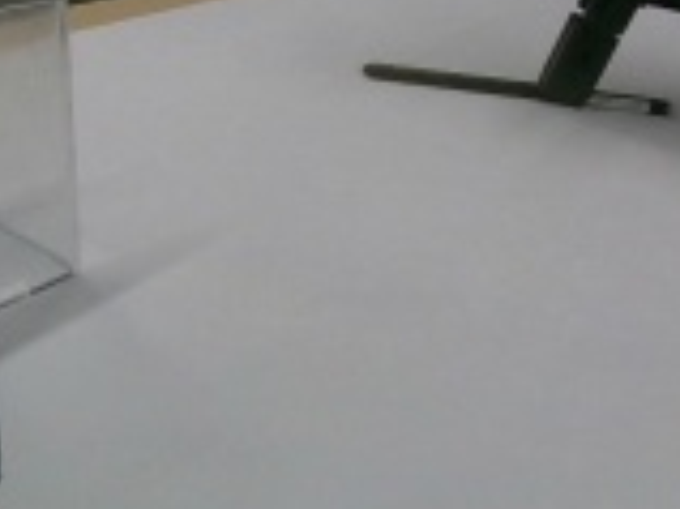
<question>The pen at (429,79) — depth? In cm, please. Roughly is fine.</question>
<answer>47cm</answer>
<question>Camera-to-spot at (348,168) range? In cm, please. Roughly is fine.</question>
<answer>37cm</answer>
<question>please estimate depth for the spot at (464,506)
In cm, please. Roughly is fine.</question>
<answer>22cm</answer>
<question>Which one is farther, camera-wise: the spot at (36,297) or the spot at (66,404)?</question>
<answer>the spot at (36,297)</answer>
